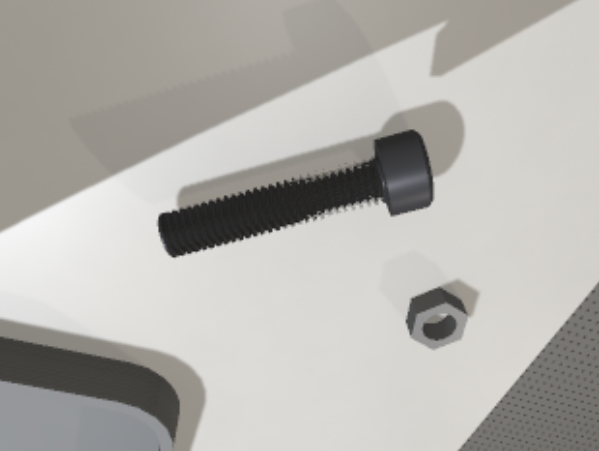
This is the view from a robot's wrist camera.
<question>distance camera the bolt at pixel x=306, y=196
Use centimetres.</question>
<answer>About 22.4 cm from the camera.</answer>
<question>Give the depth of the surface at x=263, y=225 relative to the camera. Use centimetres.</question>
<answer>22.6 cm from the camera.</answer>
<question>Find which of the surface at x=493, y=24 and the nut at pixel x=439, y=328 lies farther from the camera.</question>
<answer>The nut at pixel x=439, y=328 lies farther out.</answer>
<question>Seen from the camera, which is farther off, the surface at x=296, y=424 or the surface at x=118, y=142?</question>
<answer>The surface at x=296, y=424 is further away.</answer>
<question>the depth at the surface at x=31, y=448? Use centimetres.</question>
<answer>I'd say 31.0 cm.</answer>
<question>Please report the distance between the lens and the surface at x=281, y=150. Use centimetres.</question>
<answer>Estimated at 23.7 cm.</answer>
